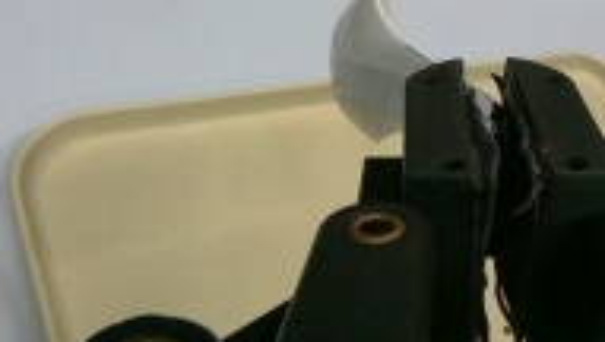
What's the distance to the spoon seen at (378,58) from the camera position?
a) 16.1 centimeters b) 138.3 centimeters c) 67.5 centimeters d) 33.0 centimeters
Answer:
a
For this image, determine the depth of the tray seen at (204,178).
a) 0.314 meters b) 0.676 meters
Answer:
a
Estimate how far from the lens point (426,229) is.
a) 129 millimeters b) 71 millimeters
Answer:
b
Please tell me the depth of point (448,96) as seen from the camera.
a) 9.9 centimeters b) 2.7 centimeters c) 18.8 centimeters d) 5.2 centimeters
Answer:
a
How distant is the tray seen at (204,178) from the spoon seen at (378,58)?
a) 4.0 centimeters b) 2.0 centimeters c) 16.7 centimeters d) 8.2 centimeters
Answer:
c
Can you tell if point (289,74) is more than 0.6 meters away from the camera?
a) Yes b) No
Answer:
b
